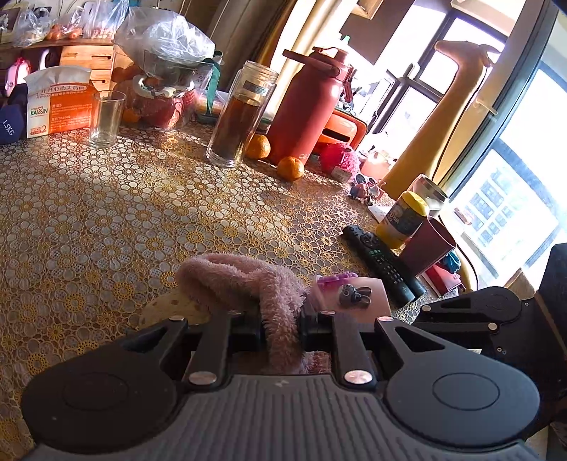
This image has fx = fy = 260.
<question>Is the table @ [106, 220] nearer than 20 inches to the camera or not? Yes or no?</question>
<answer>yes</answer>
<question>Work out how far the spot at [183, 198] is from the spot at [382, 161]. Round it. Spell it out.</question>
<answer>one hundred inches</answer>
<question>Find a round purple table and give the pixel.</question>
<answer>no round purple table in this image</answer>
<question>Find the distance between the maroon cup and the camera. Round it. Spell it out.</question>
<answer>sixteen inches</answer>
